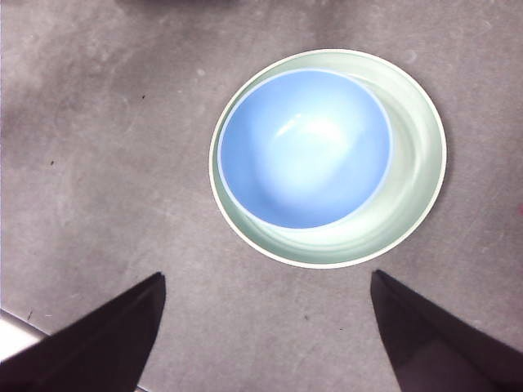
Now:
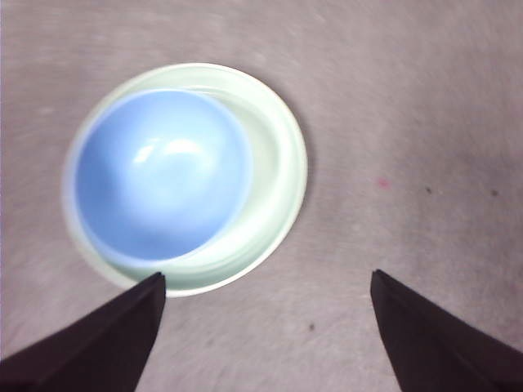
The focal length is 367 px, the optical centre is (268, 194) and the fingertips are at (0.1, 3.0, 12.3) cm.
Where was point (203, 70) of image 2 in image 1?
[355, 58]
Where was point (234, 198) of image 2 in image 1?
[368, 187]
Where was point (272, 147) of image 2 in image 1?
[408, 148]
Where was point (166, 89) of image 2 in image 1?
[321, 69]
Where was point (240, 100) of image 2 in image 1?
[385, 92]
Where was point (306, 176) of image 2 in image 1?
[440, 184]
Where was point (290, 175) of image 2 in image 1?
[422, 180]
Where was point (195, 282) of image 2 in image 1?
[304, 257]
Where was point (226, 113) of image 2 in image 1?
[376, 101]
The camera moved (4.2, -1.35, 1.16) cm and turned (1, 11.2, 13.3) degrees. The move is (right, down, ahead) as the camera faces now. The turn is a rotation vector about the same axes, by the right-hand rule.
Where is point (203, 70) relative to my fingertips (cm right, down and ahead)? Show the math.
Same point in image 1: (355, 58)
Lens distortion: small
Without the rotation = (355, 58) rotated by (-1, -11.2, -13.3) degrees = (250, 60)
Parallax in x = 250 − 203 = 47 px
Pixels from centre = 250 − 268 = -18 px
Depth = (focal length × move right − pixels from centre × move ahead) / parallax = (367 × 4.2 − (-18) × 1.16) / 47 = (1541.4 − (-20.88)) / 47 = 1562.28 / 47 = 33.2 cm
Right of the camera = (x − centre x) × depth / focal length = (203 − 268) × 33.2 / 367 = -5.9 cm
Down from the camera = (y − centre y) × depth / focal length = (70 − 194) × 33.2 / 367 = -11.2 cm
Offset = (right, down, depth) − fingertips = (-5.9, -11.2, 33.2) − (0.1, 3.0, 12.3) = (-6.0, -14.2, 20.9) cm
Between the fingers? no
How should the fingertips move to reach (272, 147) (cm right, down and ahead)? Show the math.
Same point in image 1: (408, 148)
Lens distortion: small
Without the rotation = (408, 148) rotated by (-1, -11.2, -13.3) degrees = (318, 135)
Parallax in x = 318 − 272 = 46 px
Pixels from centre = 318 − 268 = 50 px
Depth = (focal length × move right − pixels from centre × move ahead) / parallax = (367 × 4.2 − 50 × 1.16) / 46 = (1541.4 − 58) / 46 = 1483.4 / 46 = 32.2 cm
Right of the camera = (x − centre x) × depth / focal length = (272 − 268) × 32.2 / 367 = 0.4 cm
Down from the camera = (y − centre y) × depth / focal length = (147 − 194) × 32.2 / 367 = -4.1 cm
Offset = (right, down, depth) − fingertips = (0.4, -4.1, 32.2) − (0.1, 3.0, 12.3) = (0.3, -7.1, 19.9) cm
Between the fingers? no
